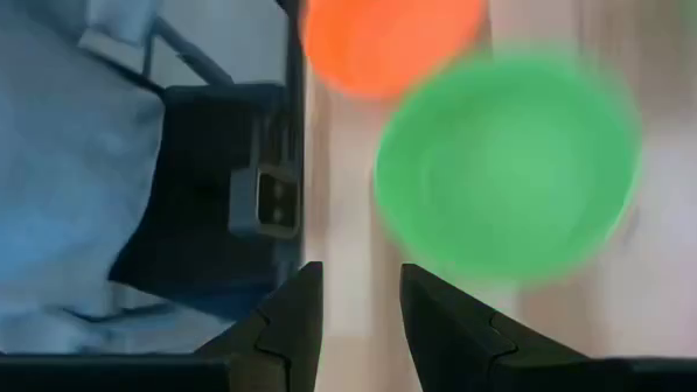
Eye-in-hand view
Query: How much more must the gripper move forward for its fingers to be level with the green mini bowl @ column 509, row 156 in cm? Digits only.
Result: 12.1
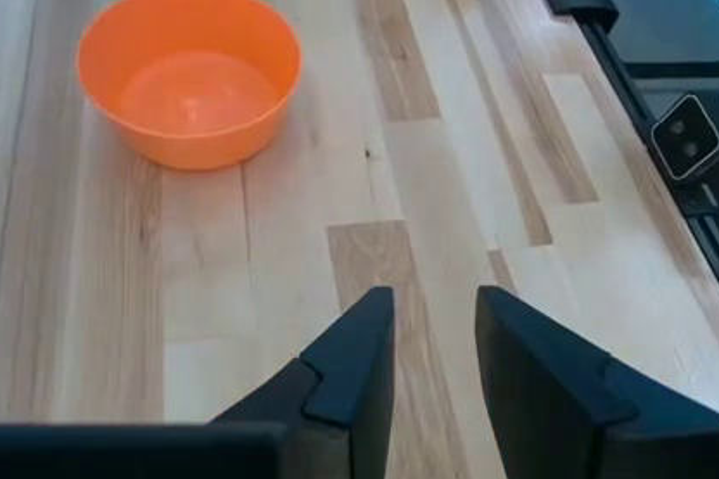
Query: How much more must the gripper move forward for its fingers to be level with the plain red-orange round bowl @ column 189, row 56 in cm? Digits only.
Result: 27.5
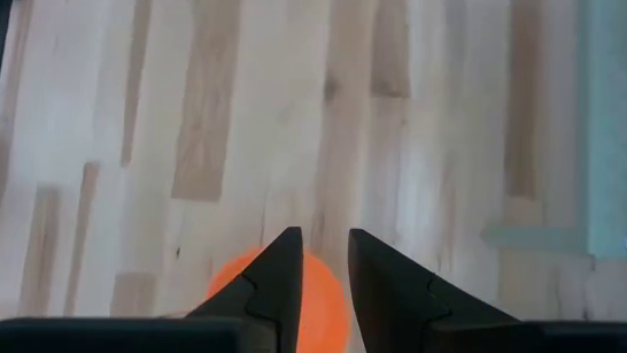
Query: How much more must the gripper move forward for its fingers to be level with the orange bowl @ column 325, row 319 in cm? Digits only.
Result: 17.3
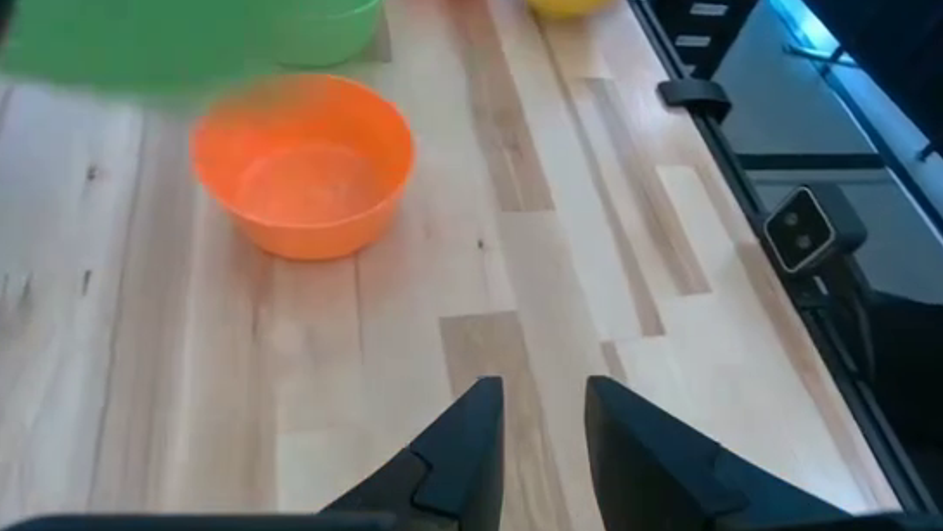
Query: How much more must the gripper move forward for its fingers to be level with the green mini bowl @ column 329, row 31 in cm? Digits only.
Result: 32.8
